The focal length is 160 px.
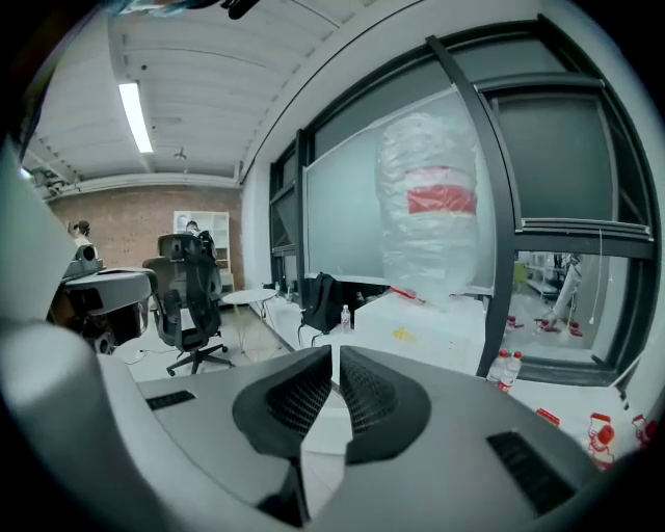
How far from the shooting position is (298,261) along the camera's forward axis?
1897mm

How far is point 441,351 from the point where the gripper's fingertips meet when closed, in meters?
0.321

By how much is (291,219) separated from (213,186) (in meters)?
2.252

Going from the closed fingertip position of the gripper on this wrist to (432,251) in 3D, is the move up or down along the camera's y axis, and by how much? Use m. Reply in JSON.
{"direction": "up", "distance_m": 0.087}

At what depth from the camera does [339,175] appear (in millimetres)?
1431

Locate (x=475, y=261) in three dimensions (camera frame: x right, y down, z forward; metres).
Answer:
(0.347, -0.014, 0.314)

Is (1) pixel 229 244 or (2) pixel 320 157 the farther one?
(1) pixel 229 244

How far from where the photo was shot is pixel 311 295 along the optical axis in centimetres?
154.4

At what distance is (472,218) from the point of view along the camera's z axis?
0.292 m

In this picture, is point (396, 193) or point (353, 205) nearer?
point (396, 193)

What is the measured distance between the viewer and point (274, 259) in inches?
103.24

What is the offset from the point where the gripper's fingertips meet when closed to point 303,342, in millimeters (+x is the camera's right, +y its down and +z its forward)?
(-292, 656, 1263)

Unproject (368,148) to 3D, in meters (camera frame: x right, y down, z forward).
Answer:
(0.280, -1.025, 1.148)

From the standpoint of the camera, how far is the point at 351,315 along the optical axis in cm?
144.5

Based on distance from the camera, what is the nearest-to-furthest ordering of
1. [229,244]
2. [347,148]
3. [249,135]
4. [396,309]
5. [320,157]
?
[396,309] → [347,148] → [320,157] → [249,135] → [229,244]

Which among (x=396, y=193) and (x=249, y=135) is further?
(x=249, y=135)

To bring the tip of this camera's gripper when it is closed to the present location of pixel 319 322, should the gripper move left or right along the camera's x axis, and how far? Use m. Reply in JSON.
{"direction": "left", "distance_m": 0.137}

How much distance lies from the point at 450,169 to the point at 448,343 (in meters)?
0.385

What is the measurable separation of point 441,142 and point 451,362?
19.56 inches

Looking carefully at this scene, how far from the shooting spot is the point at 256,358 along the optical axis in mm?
1449

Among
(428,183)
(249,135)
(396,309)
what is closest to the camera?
(428,183)

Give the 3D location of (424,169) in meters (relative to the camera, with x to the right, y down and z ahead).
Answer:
(0.206, -0.226, 0.302)

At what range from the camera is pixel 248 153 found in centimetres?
229.5

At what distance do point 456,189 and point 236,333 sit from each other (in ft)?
8.834

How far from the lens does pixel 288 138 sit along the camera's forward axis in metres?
1.895

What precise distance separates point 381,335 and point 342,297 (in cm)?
104.1

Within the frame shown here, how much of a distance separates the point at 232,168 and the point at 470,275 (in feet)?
13.581
